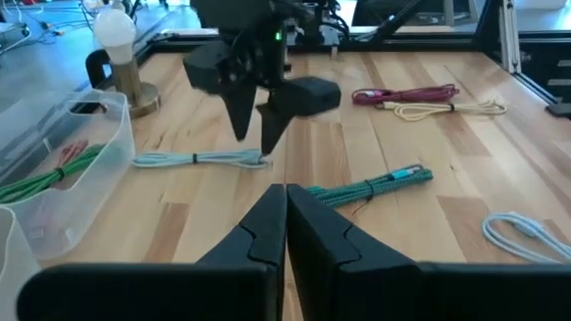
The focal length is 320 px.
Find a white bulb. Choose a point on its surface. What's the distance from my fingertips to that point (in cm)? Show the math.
Where the fingertips would meet: at (286, 201), depth ≈ 11.0 cm
White bulb: at (113, 26), depth ≈ 45.7 cm
Ahead = object depth − fingertip depth = 45.7 − 11.0 = 34.7 cm
Right of the fingertips ≈ -21.4 cm
Down from the fingertips ≈ -18.7 cm
Total distance = √(ahead² + right² + down²) = √(34.7² + (-21.4)² + (-18.7)²) = 44.9 cm
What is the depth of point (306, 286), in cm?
7.8
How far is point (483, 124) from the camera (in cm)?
45.3
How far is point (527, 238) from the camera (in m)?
0.296
